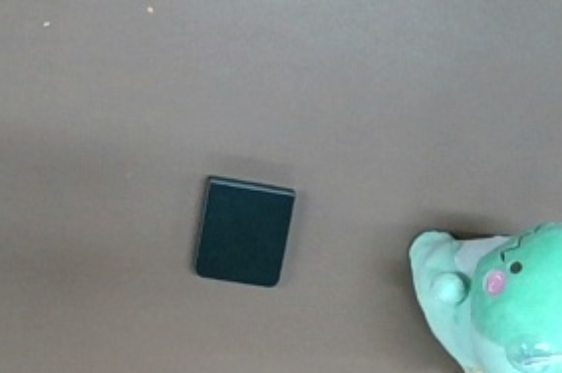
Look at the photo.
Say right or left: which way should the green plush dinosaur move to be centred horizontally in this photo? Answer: left
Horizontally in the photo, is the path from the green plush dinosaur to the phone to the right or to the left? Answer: left
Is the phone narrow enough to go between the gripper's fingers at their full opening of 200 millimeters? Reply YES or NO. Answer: YES
